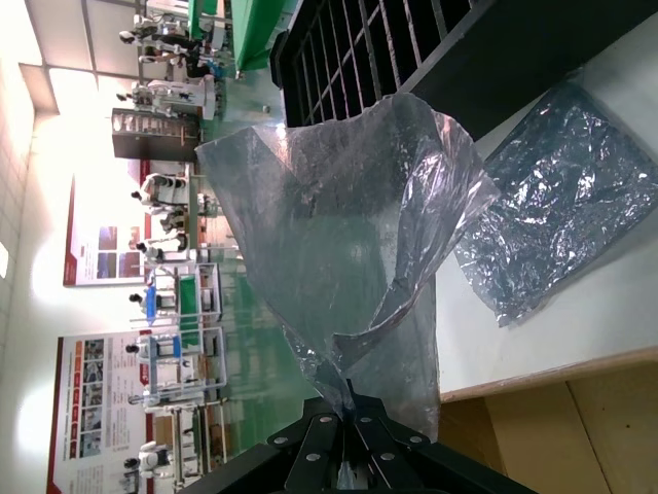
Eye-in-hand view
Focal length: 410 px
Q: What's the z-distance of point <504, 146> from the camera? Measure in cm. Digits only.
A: 45.4
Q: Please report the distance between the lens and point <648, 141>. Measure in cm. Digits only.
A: 32.8
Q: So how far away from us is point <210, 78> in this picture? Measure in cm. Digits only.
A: 567.7
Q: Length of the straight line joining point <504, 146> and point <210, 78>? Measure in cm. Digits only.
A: 597.3
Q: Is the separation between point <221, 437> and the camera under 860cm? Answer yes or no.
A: Yes.
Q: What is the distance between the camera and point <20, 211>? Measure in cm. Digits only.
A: 613.2
